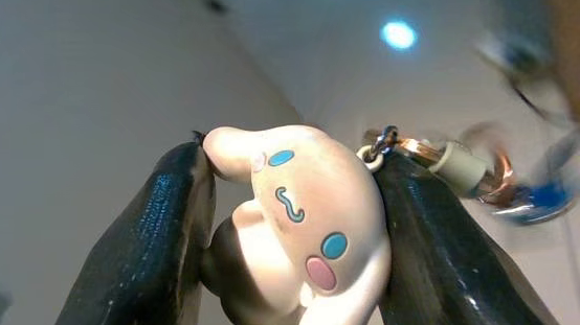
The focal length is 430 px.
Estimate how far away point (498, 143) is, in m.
0.890
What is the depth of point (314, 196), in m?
0.073
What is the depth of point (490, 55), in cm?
100.7
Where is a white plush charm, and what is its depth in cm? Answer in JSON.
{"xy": [309, 241], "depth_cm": 7.2}
